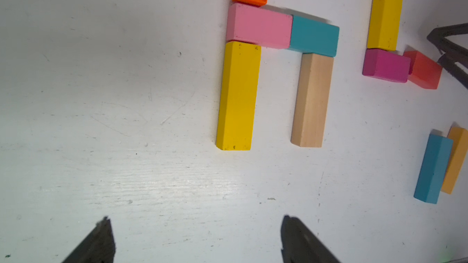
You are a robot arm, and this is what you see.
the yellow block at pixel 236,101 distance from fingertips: 12.1 cm.
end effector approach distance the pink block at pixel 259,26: 14.3 cm.
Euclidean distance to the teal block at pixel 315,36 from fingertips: 19.8 cm.
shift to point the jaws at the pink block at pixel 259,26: Right by 4.9 cm, up by 4.9 cm.
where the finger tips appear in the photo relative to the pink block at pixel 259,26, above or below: Below.
